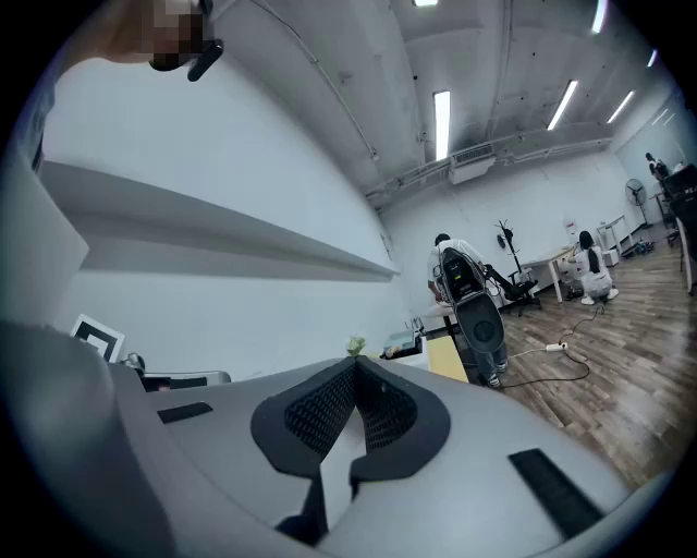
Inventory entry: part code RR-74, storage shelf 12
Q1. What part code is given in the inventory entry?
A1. The part code given is RR-74.

Q2. Depth of the spot at 278,288 from the viewer?
A2. 670 mm.

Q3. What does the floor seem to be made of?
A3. It seems to be made of wood or wood-look planks.

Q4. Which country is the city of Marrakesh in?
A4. Marrakesh is in Morocco.

Q5. From where the camera sits, does the spot at 316,190 lie nearer than the table at 445,355? Return a boolean.
A5. False

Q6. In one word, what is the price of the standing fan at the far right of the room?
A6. Unknown

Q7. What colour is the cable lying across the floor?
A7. Black and white

Q8. Any idea how far the table at 445,355 is from the spot at 316,190?
A8. 1227 mm.

